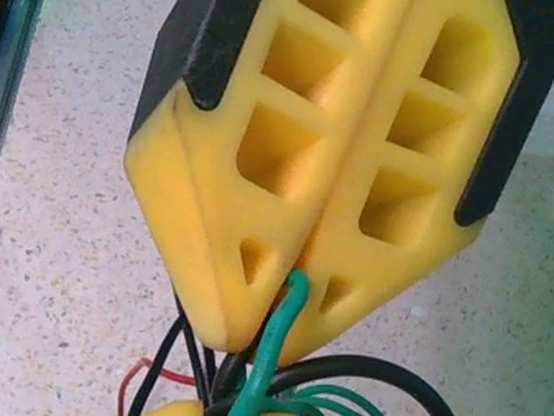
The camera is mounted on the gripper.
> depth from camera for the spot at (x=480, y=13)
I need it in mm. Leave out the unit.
92
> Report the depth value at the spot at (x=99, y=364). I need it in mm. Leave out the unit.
364
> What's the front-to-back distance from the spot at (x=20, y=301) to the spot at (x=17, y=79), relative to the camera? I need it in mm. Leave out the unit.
72
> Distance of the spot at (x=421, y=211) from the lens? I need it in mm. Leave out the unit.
97
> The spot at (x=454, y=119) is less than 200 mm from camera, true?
Yep.
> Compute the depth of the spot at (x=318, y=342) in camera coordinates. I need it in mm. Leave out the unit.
96
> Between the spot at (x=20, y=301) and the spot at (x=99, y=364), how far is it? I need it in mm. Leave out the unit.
60
